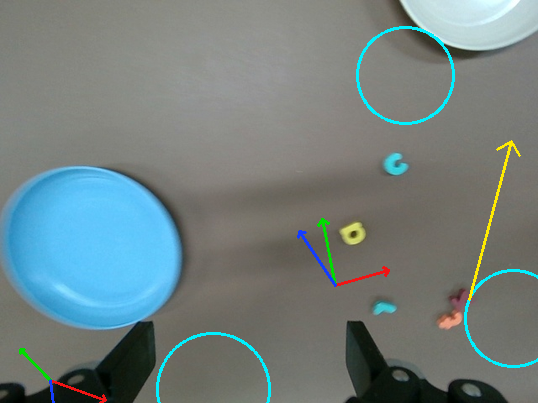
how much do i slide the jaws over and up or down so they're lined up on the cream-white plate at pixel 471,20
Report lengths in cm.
22.2 cm to the right; 24.2 cm up

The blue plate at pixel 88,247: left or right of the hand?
left

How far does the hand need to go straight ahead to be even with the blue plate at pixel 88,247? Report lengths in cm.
about 22.2 cm

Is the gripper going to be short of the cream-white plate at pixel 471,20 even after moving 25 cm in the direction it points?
no

